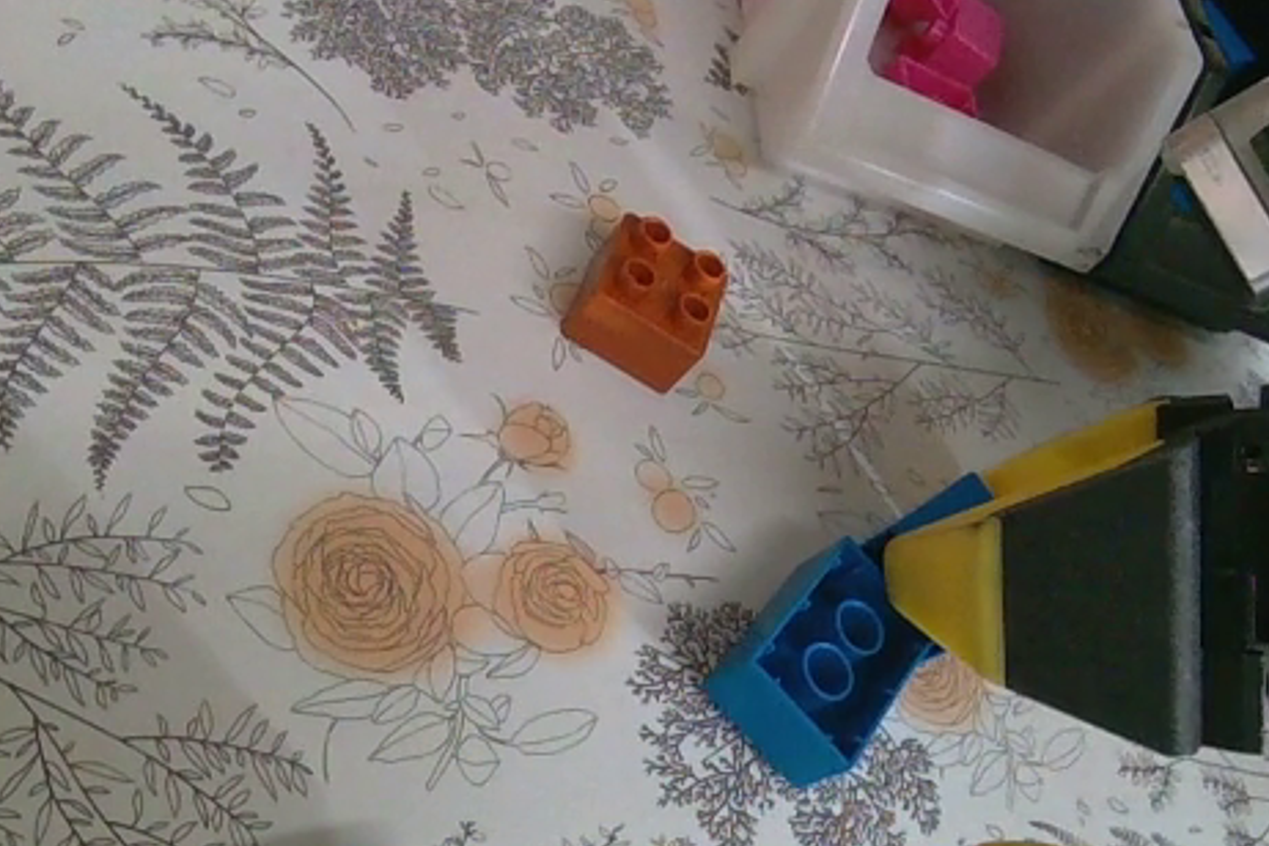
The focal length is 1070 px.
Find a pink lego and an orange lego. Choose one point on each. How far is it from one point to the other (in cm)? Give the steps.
Pink lego: pixel (962, 48), depth ≈ 36.0 cm
Orange lego: pixel (646, 309), depth ≈ 25.9 cm
Gap in the image plane ≈ 16.0 cm
Depth gap = 36.0 − 25.9 = 10.1 cm
Total distance = √(gap in the image plane² + depth gap²) = √(16.0² + 10.1²) = 18.9 cm
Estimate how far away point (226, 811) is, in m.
0.188
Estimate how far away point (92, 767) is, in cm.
18.1
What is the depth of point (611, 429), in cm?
26.3
